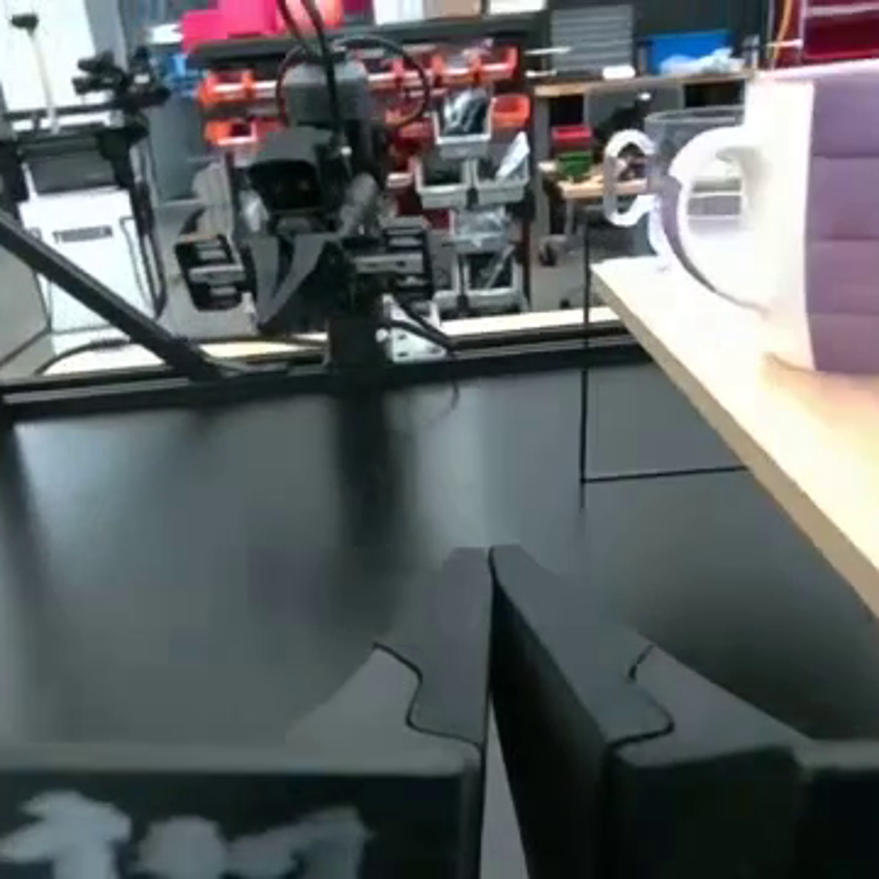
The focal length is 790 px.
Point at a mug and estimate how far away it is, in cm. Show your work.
Position in the image: (868, 142)
Opposite edges: (835, 64), (835, 369)
Size in pixels = 369 - 64 = 305 px
True size ≈ 10.2 cm
Depth = focal length · true size / size in pixels = 790 · 10.2 / 305 = 26.4 cm
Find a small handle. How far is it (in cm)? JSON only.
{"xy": [721, 145], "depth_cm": 27.2}
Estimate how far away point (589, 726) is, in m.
0.063
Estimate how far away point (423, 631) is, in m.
0.077
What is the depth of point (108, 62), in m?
2.984
